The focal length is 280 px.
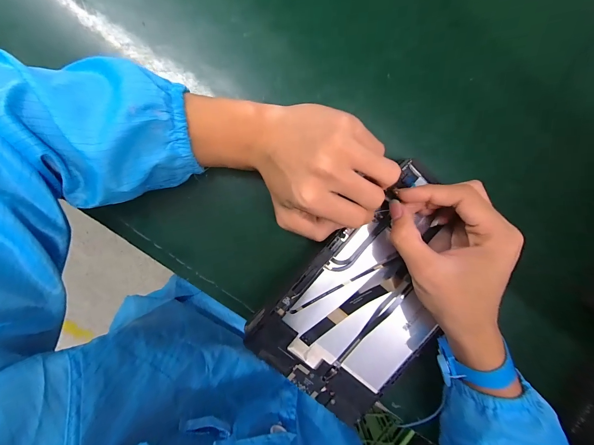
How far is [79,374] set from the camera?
0.17m

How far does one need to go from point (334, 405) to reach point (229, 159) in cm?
26.7

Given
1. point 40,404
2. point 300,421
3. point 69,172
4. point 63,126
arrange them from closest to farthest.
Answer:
point 40,404 < point 63,126 < point 69,172 < point 300,421

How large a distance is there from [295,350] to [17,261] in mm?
235

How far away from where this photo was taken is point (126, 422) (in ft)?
0.58

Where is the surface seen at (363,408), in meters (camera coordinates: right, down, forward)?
(0.069, 0.192, 0.290)

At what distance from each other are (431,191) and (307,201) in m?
0.11

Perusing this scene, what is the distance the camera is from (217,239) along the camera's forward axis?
29.6 cm

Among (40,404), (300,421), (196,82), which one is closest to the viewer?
(40,404)

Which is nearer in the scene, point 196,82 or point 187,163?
point 187,163

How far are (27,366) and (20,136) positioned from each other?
0.15m

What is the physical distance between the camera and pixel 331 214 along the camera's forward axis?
0.21 meters

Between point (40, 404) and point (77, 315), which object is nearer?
point (40, 404)

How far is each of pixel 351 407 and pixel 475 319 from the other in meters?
0.16

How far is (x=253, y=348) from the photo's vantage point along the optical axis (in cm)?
27.6

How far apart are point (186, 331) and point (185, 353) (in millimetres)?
42

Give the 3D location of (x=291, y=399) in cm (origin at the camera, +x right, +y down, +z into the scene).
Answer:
(-0.6, 19.6, 31.0)

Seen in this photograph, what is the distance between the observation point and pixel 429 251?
0.23m

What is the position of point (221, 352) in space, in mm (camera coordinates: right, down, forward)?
(-79, 136, 292)

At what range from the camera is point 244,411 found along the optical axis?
259 mm

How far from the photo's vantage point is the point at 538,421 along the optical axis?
0.23 meters

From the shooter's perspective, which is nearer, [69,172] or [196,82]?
[69,172]

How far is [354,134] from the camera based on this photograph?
0.21 m
